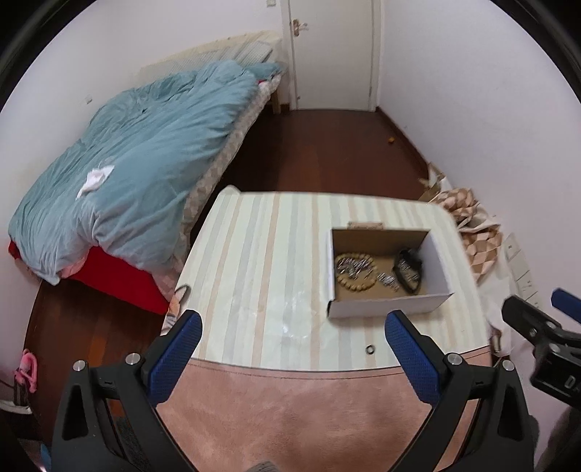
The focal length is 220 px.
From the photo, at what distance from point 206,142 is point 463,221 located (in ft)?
3.063

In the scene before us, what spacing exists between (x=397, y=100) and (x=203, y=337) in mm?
2131

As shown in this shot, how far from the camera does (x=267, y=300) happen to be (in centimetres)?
34.8

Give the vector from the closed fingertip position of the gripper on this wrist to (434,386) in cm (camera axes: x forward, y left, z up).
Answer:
(-7.5, -5.1, -1.5)

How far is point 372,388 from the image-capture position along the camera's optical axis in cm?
25.0

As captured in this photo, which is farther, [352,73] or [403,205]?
[352,73]

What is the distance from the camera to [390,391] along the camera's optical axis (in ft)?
0.799

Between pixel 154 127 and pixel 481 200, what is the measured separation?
4.568ft

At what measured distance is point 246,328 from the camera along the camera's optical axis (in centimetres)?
32.0

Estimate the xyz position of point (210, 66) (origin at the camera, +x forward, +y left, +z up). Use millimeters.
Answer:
(1261, 651, 1443)

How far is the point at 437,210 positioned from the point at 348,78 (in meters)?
2.111

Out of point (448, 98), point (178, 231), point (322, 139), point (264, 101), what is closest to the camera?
point (178, 231)

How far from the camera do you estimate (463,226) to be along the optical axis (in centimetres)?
68.5

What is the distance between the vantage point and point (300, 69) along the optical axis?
5.631 feet

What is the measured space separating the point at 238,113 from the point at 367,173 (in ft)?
2.853

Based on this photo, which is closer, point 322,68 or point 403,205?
point 403,205

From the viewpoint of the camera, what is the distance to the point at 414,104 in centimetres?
121.9

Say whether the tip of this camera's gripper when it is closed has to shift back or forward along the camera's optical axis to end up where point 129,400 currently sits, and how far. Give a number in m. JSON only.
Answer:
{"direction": "back", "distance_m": 0.089}

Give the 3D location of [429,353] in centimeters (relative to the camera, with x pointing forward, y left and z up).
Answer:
(6.8, -5.3, -4.2)

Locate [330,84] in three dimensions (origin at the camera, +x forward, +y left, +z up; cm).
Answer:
(183.9, -40.3, 168.3)

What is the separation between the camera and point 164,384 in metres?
0.063

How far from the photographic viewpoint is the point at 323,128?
1.749 m

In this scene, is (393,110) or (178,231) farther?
(393,110)

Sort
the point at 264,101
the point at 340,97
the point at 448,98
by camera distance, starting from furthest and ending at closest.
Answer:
the point at 340,97
the point at 264,101
the point at 448,98

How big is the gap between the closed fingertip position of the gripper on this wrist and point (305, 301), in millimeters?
220

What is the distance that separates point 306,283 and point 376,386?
199 mm

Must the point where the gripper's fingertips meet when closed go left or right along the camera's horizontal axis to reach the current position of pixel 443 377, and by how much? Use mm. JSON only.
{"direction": "right", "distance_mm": 53}
